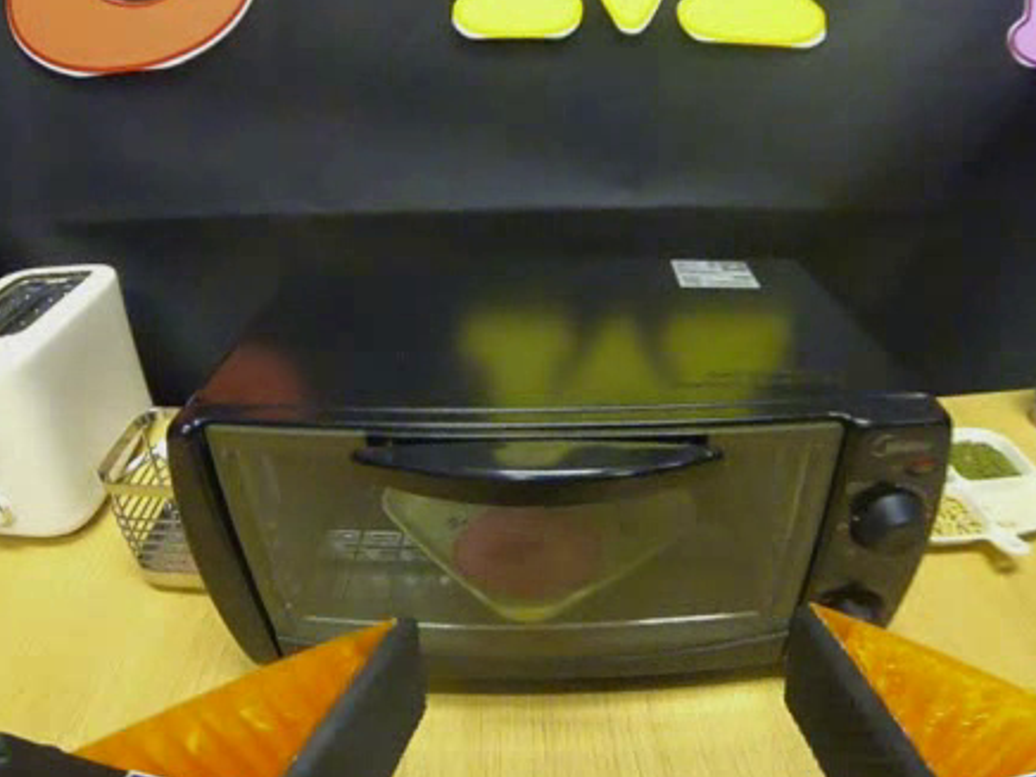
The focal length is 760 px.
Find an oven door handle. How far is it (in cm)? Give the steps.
Position in the image: (478, 469)
Opposite edges: (374, 469), (687, 472)
Size in pixels = √((687 − 374)² + (472 − 469)²) = 313 px
Actual size ≈ 11.3 cm
Depth = focal length × actual size / size in pixels = 760 × 11.3 / 313 = 27.4 cm
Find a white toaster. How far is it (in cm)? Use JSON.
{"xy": [22, 374], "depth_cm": 35.9}
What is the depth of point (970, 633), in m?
0.377
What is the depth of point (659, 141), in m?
0.652
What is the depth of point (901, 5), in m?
0.645
